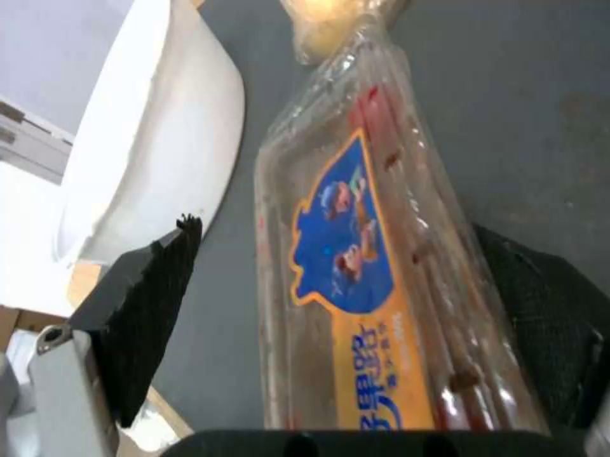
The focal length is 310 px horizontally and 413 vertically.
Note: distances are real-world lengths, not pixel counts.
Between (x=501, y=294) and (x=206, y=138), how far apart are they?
0.706 feet

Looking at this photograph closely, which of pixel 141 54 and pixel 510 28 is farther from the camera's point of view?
pixel 141 54

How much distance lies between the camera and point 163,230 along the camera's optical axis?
9.58 inches

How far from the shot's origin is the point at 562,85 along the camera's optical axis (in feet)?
0.427

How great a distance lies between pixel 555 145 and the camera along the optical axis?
127 millimetres

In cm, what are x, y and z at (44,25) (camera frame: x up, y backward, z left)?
(41.8, -83.2, 71.1)

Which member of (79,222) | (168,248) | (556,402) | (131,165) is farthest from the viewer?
(79,222)

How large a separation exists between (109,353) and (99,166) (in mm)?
339

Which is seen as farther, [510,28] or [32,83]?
[32,83]

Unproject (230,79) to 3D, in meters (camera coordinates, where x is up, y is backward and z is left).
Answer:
(0.101, -0.274, 0.068)

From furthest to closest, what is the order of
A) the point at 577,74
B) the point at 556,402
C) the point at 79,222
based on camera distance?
the point at 79,222, the point at 577,74, the point at 556,402

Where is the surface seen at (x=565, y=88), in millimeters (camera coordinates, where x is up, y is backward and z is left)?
(45, -129, -108)

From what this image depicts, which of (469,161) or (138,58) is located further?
(138,58)

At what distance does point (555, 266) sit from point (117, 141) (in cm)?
40.2

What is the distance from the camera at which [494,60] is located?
0.496 feet

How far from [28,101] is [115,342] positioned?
3.410ft

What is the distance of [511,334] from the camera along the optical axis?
0.094 metres

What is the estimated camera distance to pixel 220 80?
26.0cm

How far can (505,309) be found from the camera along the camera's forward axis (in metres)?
0.097

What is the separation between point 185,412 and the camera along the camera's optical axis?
0.246 meters

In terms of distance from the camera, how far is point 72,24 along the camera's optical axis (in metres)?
0.876

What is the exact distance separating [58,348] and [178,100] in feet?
0.596

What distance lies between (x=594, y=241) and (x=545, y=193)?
0.021 m
